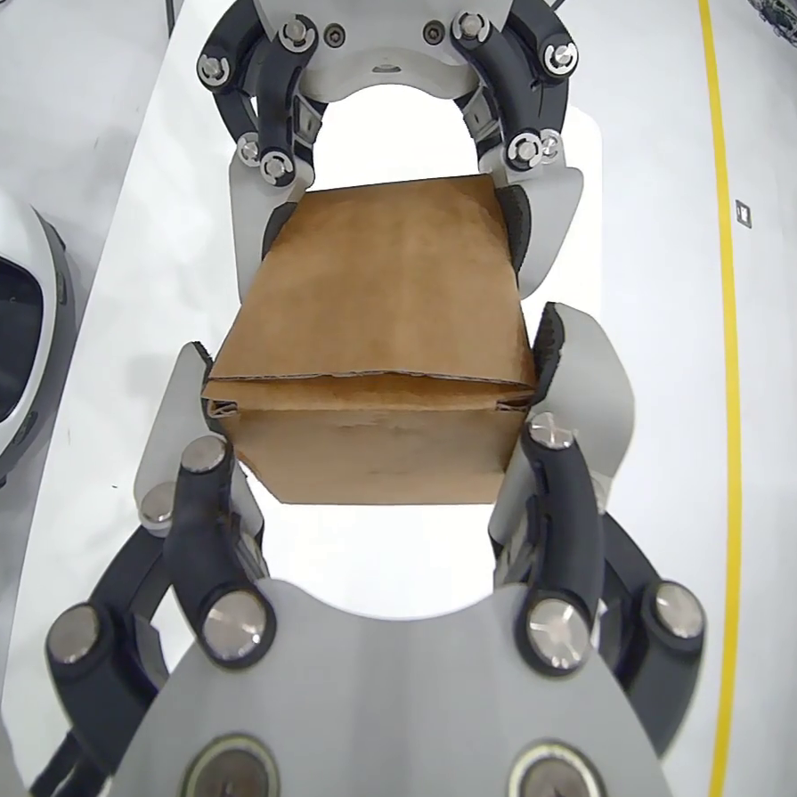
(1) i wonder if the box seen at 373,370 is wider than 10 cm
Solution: no
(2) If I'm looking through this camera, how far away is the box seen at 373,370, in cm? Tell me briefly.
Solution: Its depth is about 9.9 cm.
